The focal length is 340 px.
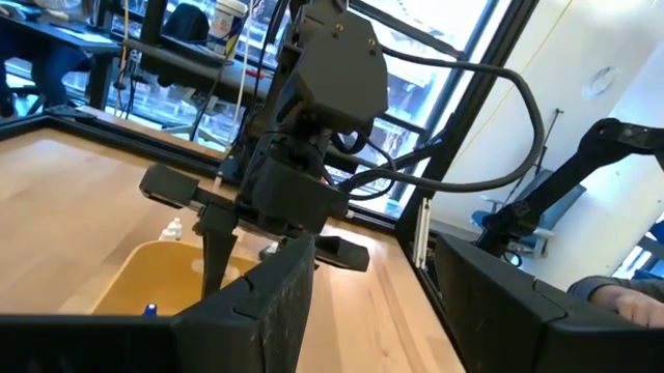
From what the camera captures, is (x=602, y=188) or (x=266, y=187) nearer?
(x=266, y=187)

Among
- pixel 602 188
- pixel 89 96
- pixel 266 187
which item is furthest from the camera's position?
pixel 602 188

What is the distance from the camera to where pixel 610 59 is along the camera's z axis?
2517 mm

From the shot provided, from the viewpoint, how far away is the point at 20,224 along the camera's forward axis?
372 millimetres

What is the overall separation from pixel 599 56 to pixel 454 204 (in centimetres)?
154.2

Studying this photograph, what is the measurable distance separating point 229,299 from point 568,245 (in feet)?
10.109

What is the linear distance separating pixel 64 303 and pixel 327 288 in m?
0.302

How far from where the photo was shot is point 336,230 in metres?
0.668

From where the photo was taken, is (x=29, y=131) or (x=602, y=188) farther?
(x=602, y=188)

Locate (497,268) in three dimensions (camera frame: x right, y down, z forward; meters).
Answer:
(0.038, 0.018, 0.078)

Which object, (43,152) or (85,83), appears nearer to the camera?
(43,152)

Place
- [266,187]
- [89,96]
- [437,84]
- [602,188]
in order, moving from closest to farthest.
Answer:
[266,187] < [89,96] < [602,188] < [437,84]

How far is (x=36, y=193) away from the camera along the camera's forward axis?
1.404 ft

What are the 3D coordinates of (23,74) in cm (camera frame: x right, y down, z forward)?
(-196.7, -73.3, 209.8)

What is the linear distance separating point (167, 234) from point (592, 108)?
3272 mm

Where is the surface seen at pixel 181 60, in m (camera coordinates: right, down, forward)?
(-0.418, -0.351, 0.904)

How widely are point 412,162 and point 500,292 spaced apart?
0.633 meters

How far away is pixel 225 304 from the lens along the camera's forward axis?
0.201ft

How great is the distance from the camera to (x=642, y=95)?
242.6 centimetres

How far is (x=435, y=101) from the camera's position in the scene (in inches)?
128.91

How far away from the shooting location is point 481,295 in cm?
7.6

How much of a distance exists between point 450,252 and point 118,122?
0.780m

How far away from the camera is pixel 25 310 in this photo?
0.948 ft
